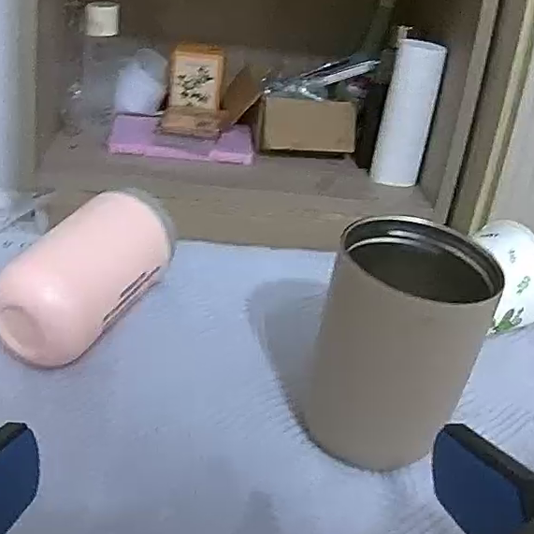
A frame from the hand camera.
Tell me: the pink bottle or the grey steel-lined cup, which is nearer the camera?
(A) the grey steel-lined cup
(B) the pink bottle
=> A
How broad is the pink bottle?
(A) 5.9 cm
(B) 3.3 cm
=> A
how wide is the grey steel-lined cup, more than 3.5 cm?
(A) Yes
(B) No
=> A
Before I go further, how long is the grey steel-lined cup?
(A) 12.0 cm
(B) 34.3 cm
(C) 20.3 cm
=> A
